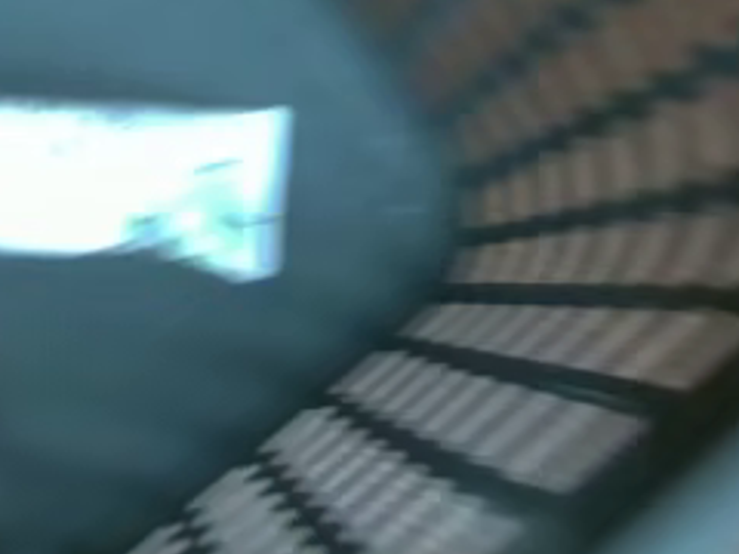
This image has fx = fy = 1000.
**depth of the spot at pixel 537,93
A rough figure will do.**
I'd say 34 centimeters.

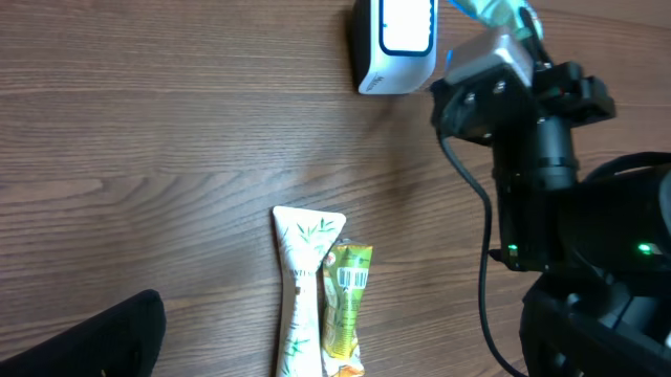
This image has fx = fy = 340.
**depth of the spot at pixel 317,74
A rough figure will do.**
I'd say 42 centimeters.

